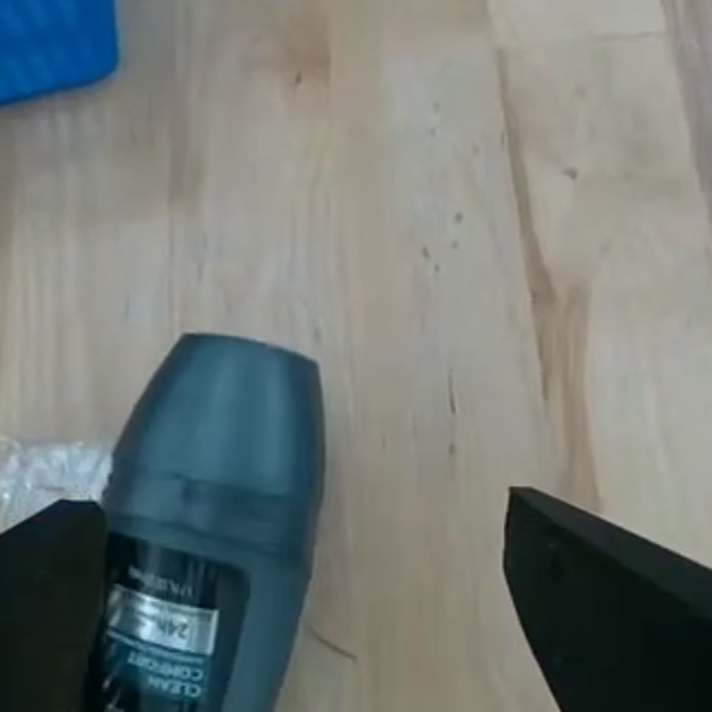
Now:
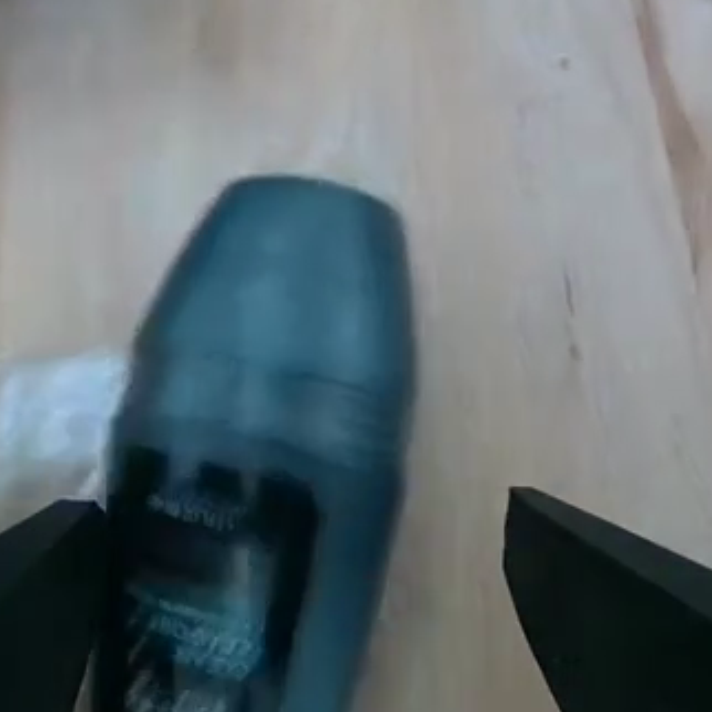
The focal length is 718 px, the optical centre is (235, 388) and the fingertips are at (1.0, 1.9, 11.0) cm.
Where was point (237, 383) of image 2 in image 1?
[190, 493]
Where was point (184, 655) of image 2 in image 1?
[153, 681]
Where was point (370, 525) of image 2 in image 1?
[285, 598]
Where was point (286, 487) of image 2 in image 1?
[224, 570]
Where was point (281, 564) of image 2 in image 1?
[222, 622]
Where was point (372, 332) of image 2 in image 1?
[289, 459]
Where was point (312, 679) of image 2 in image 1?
[240, 705]
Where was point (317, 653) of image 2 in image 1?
[244, 684]
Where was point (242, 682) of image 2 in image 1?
[190, 706]
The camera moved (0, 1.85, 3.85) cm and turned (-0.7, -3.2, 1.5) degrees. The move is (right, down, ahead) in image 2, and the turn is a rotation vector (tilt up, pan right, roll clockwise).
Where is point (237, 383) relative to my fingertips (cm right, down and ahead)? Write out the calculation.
In image 1: (190, 493)
Lens distortion: small
Without the rotation = (190, 493) rotated by (0.7, 3.2, -1.5) degrees = (233, 484)
Shift in y = 484 - 383 = 101 px
Pixels from centre = 484 - 388 = 96 px
Depth = (focal length * move down - pixels from centre * move ahead) / shift = (718 * 1.85 - 96 * 3.85) / 101 = (1328.3 - 369.6) / 101 = 958.7 / 101 = 9.5 cm
Right of the camera = (x - centre x) * depth / focal length = (237 - 235) * 9.5 / 718 = 0.0 cm
Down from the camera = (y - centre y) * depth / focal length = (383 - 388) * 9.5 / 718 = -0.1 cm
From the fingertips = (right, down, depth) - fingertips = (0.0, -0.1, 9.5) - (1.0, 1.9, 11.0) = (-1.0, -2.0, -1.5) cm
Would closing now pinch that exact spot? no
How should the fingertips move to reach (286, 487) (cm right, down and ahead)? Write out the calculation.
In image 1: (224, 570)
Lens distortion: small
Without the rotation = (224, 570) rotated by (0.7, 3.2, -1.5) degrees = (269, 561)
Shift in y = 561 - 487 = 74 px
Pixels from centre = 561 - 388 = 173 px
Depth = (focal length * move down - pixels from centre * move ahead) / shift = (718 * 1.85 - 173 * 3.85) / 74 = (1328.3 - 666.05) / 74 = 662.25 / 74 = 8.9 cm
Right of the camera = (x - centre x) * depth / focal length = (286 - 235) * 8.9 / 718 = 0.6 cm
Down from the camera = (y - centre y) * depth / focal length = (487 - 388) * 8.9 / 718 = 1.2 cm
From the fingertips = (right, down, depth) - fingertips = (0.6, 1.2, 8.9) - (1.0, 1.9, 11.0) = (-0.4, -0.7, -2.1) cm
Would closing now pinch that exact spot? maybe
